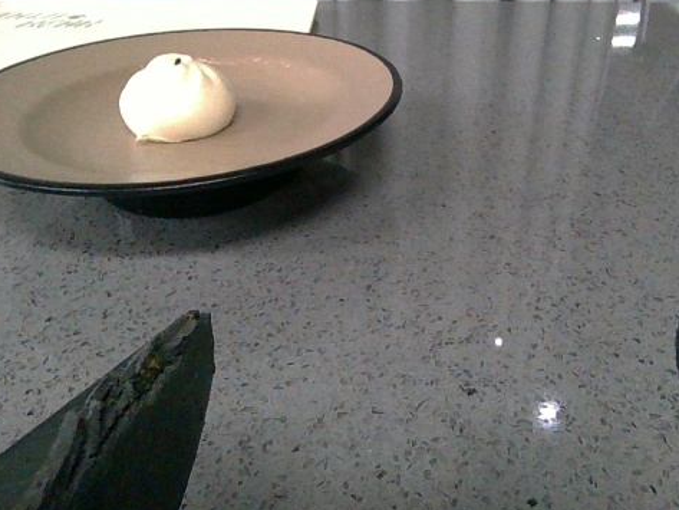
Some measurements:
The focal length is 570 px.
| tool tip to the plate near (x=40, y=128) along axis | 20.0 centimetres |
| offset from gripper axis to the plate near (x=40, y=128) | left 18.9 centimetres / down 4.7 centimetres |
